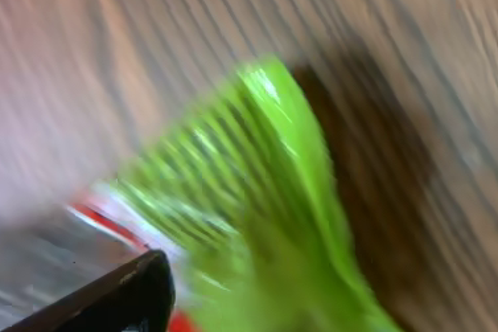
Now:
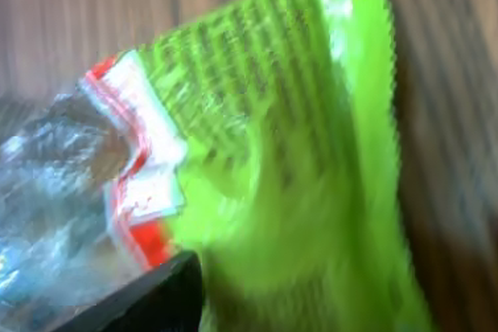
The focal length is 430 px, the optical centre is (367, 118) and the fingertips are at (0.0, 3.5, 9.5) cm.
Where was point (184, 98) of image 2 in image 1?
[169, 210]
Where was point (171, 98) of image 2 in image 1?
[157, 212]
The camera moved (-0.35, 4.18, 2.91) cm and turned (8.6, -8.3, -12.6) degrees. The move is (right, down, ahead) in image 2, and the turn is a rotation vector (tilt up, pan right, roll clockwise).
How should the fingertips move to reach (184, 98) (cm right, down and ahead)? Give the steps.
Same point in image 1: (169, 210)
Lens distortion: small
Without the rotation = (169, 210) rotated by (-8.6, 8.3, 12.6) degrees = (213, 234)
Parallax in y = 234 − 98 = 136 px
Pixels from centre = 234 − 118 = 116 px
Depth = (focal length × move down − pixels from centre × move ahead) / parallax = (430 × 4.18 − 116 × 2.91) / 136 = (1797.4 − 337.56) / 136 = 1459.84 / 136 = 10.7 cm
Right of the camera = (x − centre x) × depth / focal length = (184 − 367) × 10.7 / 430 = -4.6 cm
Down from the camera = (y − centre y) × depth / focal length = (98 − 118) × 10.7 / 430 = -0.5 cm
Offset = (right, down, depth) − fingertips = (-4.6, -0.5, 10.7) − (0.0, 3.5, 9.5) = (-4.6, -4.0, 1.2) cm
Would the fingertips close on that exact spot? no
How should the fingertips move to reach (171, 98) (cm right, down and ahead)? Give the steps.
Same point in image 1: (157, 212)
Lens distortion: small
Without the rotation = (157, 212) rotated by (-8.6, 8.3, 12.6) degrees = (202, 233)
Parallax in y = 233 − 98 = 135 px
Pixels from centre = 233 − 118 = 115 px
Depth = (focal length × move down − pixels from centre × move ahead) / parallax = (430 × 4.18 − 115 × 2.91) / 135 = (1797.4 − 334.65) / 135 = 1462.75 / 135 = 10.8 cm
Right of the camera = (x − centre x) × depth / focal length = (171 − 367) × 10.8 / 430 = -4.9 cm
Down from the camera = (y − centre y) × depth / focal length = (98 − 118) × 10.8 / 430 = -0.5 cm
Offset = (right, down, depth) − fingertips = (-4.9, -0.5, 10.8) − (0.0, 3.5, 9.5) = (-4.9, -4.0, 1.3) cm
Would the fingertips close on that exact spot? no
